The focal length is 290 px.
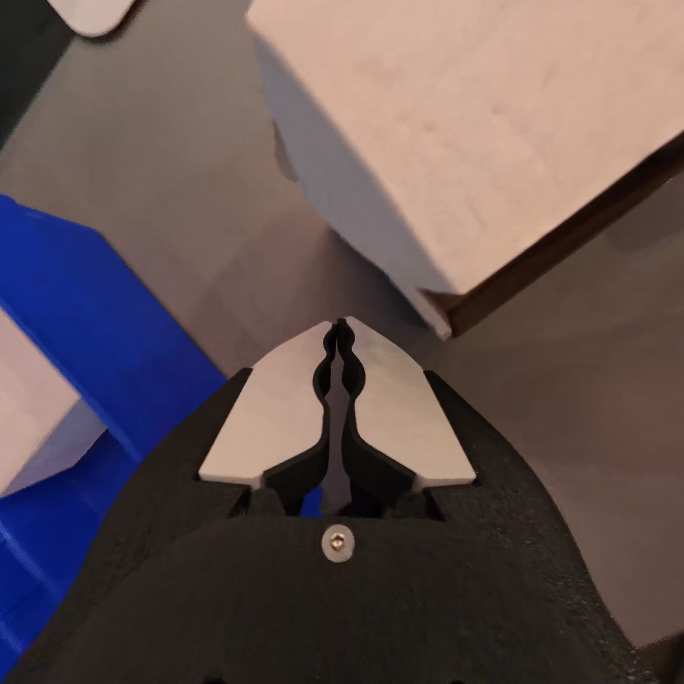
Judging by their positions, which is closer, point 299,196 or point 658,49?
point 658,49

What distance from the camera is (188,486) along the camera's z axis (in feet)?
0.201

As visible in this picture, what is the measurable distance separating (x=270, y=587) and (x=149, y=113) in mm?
280

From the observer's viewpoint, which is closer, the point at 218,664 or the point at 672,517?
the point at 218,664

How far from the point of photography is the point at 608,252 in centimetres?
16.7

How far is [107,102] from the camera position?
20.4 cm

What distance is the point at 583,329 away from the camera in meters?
0.175

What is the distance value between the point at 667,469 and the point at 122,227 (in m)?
0.404

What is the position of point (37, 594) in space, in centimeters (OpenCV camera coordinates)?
(-21.7, 18.0, 20.5)

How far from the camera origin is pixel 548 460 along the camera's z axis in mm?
189

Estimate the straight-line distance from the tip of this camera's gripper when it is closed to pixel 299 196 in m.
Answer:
0.104

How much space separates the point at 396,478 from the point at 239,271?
184 mm

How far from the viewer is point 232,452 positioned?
0.068 m

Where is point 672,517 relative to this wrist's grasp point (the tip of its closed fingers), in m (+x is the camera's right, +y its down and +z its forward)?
(0.210, 0.119, 0.037)

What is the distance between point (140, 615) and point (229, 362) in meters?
0.187

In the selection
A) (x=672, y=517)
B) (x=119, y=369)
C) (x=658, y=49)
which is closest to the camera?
(x=658, y=49)

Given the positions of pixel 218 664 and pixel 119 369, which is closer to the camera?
pixel 218 664

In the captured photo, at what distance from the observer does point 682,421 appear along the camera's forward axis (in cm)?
17.3

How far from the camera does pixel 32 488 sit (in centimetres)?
23.5

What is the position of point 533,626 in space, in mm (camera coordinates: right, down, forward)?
(27, 41, 41)

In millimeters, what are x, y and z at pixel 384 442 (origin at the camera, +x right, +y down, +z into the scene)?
(11, 25, 71)

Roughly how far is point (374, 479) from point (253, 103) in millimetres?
233

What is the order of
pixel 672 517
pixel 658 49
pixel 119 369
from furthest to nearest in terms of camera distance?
pixel 672 517 → pixel 119 369 → pixel 658 49

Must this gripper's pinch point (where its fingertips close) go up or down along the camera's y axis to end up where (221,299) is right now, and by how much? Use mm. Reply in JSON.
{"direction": "up", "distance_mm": 23}

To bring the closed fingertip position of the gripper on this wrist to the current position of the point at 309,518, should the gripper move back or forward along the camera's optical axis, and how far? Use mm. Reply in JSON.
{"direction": "back", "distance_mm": 91}

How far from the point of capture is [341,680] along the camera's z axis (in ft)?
0.120

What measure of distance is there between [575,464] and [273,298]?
0.756 ft
